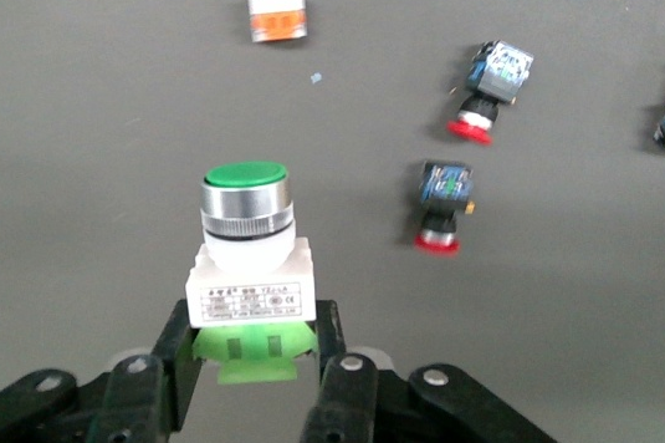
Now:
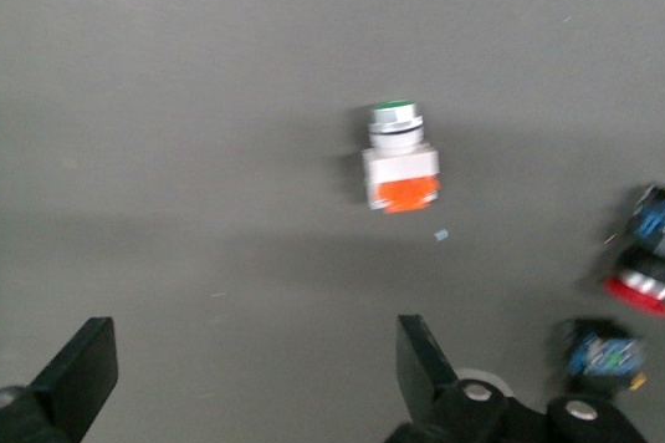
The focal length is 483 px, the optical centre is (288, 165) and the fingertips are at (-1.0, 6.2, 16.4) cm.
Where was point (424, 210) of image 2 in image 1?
[301, 54]
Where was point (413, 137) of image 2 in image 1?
out of view
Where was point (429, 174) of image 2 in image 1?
[297, 9]
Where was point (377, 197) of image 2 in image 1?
[256, 26]
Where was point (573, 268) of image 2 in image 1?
[422, 113]
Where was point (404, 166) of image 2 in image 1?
out of view
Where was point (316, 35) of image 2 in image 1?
out of view
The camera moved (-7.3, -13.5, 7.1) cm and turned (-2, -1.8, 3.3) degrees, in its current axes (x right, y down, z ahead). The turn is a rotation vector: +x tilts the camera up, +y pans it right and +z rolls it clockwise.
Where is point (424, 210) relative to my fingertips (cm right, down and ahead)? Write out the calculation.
Same point in image 1: (301, 54)
Lens distortion: small
Without the rotation = (301, 54) rotated by (2, 1.8, -3.3) degrees = (309, 35)
Disparity in y = 35 - 210 = -175 px
Pixels from centre = 35 - 165 = -130 px
Depth = (focal length * move down - pixels from centre * move ahead) / disparity = (483 * (-13.5) - (-130) * 7.1) / (-175) = (-6520.5 - (-923)) / (-175) = -5597.5 / (-175) = 32.0 cm
Right of the camera = (x - centre x) * depth / focal length = (424 - 288) * 32.0 / 483 = 9.0 cm
Down from the camera = (y - centre y) * depth / focal length = (210 - 165) * 32.0 / 483 = 3.0 cm
Offset = (right, down, depth) - fingertips = (9.0, 3.0, 32.0) - (-1.0, 6.2, 16.4) = (10.0, -3.2, 15.6) cm
Between the fingers? no
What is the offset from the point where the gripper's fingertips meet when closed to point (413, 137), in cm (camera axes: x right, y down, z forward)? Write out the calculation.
Same point in image 1: out of view, so can't triangulate
Depth: about 28.4 cm
Right of the camera = (x - centre x) * depth / focal length = (413 - 288) * 28.4 / 483 = 7.3 cm
Down from the camera = (y - centre y) * depth / focal length = (137 - 165) * 28.4 / 483 = -1.6 cm
Offset = (right, down, depth) - fingertips = (7.3, -1.6, 28.4) - (-1.0, 6.2, 16.4) = (8.3, -7.8, 12.0) cm
Between the fingers? no
